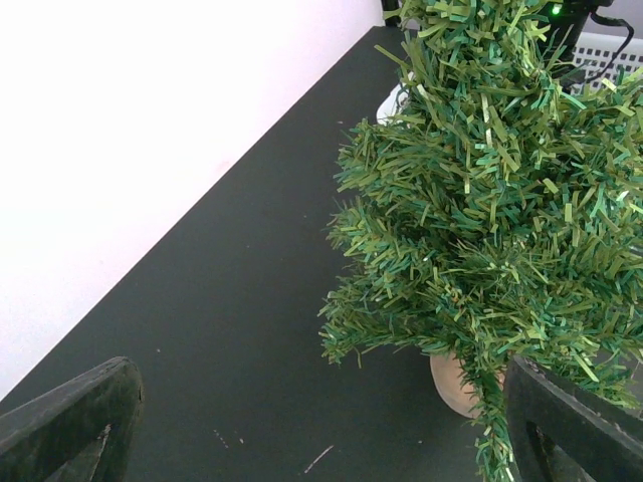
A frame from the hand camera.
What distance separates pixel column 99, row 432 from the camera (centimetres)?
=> Approx. 7.9 cm.
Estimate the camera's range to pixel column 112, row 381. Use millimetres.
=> Approx. 81 mm.
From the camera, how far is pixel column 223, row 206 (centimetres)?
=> Approx. 73.3 cm.
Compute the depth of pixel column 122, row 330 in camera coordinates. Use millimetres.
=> Approx. 640 mm.
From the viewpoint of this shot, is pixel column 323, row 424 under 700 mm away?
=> Yes.
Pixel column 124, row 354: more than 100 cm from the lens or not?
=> No.
